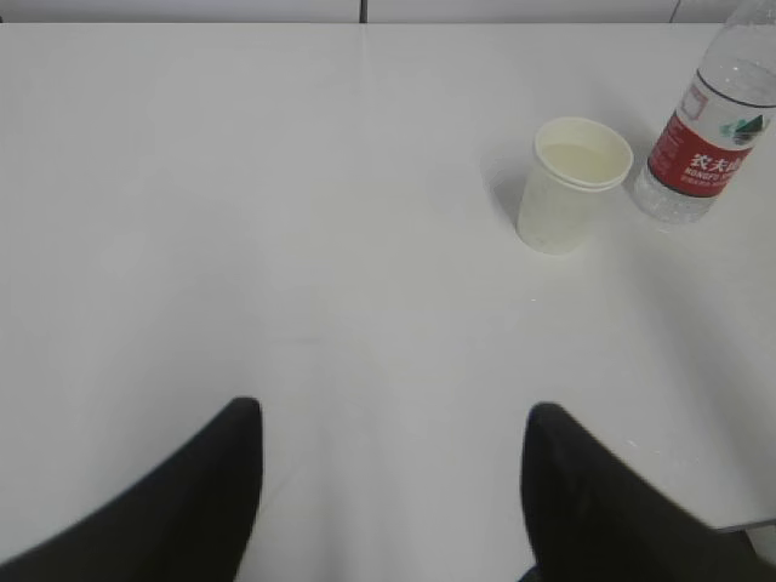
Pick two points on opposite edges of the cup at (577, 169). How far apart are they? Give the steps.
True size: about 9.9 cm
Edges: (557, 253), (590, 120)
Apparent size = sqrt((590 - 557)^2 + (253 - 120)^2) = 137 px
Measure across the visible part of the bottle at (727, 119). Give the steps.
True size: about 5.9 cm
Edges: (683, 94), (759, 137)
Apparent size = sqrt((759 - 683)^2 + (137 - 94)^2) = 87 px
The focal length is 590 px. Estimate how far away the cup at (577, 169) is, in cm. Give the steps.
Depth = focal length * true size / apparent size = 590 * 9.9 / 137 = 42.6 cm
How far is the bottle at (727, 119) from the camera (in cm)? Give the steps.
Depth = focal length * true size / apparent size = 590 * 5.9 / 87 = 40.0 cm
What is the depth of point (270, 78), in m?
0.589
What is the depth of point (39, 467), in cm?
33.1
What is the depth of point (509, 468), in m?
0.349
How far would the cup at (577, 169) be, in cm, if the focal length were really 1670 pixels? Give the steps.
Depth = focal length * true size / apparent size = 1670 * 9.9 / 137 = 120.7 cm
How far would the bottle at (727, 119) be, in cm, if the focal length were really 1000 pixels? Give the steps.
Depth = focal length * true size / apparent size = 1000 * 5.9 / 87 = 67.8 cm
